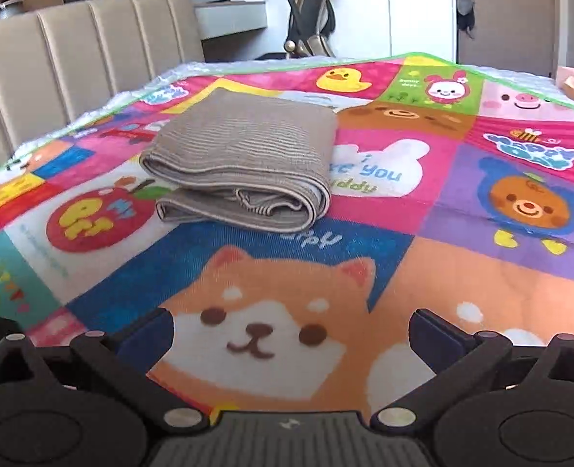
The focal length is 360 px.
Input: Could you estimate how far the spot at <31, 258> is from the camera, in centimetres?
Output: approx. 28.4 centimetres
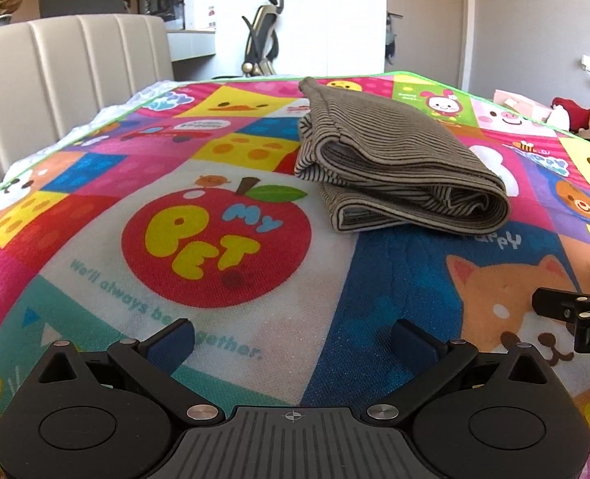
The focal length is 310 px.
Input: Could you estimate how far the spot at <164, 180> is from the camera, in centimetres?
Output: approx. 26.4 centimetres
